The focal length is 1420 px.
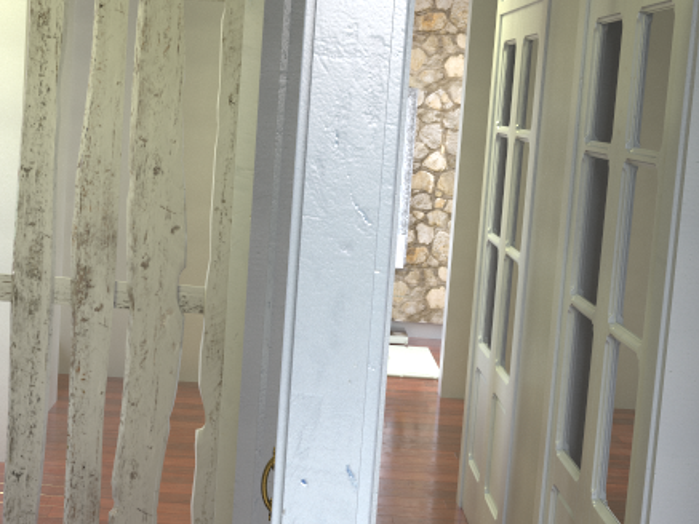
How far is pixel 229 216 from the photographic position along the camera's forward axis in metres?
4.61

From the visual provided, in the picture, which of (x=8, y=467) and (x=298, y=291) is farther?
(x=8, y=467)

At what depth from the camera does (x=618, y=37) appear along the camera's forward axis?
411 centimetres

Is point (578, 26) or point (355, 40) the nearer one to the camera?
point (355, 40)

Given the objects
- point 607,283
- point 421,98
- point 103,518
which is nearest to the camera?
point 607,283

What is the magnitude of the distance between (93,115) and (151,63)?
0.25m

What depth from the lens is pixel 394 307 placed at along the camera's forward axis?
405 inches

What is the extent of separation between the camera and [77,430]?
4671mm

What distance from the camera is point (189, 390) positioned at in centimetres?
800

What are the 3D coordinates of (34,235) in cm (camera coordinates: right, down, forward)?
(-102, -9, 459)

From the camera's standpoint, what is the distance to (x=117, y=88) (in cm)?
454

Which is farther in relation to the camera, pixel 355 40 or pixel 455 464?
pixel 455 464

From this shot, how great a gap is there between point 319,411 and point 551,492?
2.51 metres

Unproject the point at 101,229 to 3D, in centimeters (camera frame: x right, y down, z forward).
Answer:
(-80, -11, 459)

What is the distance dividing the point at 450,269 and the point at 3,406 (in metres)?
2.98

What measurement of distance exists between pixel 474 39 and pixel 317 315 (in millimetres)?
6498

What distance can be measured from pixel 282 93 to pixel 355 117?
1203mm

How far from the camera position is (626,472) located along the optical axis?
687cm

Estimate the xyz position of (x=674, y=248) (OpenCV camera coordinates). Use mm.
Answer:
(686, -28, 2998)

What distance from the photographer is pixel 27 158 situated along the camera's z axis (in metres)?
4.56

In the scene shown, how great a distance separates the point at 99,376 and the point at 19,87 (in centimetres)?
190

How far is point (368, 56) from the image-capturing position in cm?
171

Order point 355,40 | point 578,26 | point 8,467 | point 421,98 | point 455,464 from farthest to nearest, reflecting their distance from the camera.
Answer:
point 421,98 > point 455,464 > point 8,467 > point 578,26 > point 355,40
